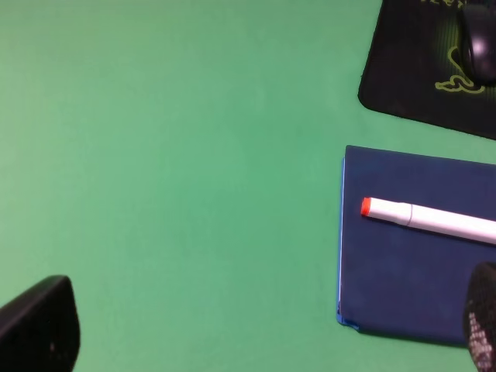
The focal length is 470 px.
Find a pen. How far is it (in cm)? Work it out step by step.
Position in the image: (431, 219)
Edges: (427, 230), (431, 208)
Apparent span = sqrt((431 - 427)**2 + (230 - 208)**2) = 22 px
Actual span ~ 1.7 cm
Distance = focal length * actual span / apparent span = 470 * 1.7 / 22 = 36.3 cm
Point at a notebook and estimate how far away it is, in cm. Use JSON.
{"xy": [396, 272], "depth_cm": 36.6}
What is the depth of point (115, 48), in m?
0.499
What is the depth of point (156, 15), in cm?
52.8
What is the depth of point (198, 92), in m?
0.469
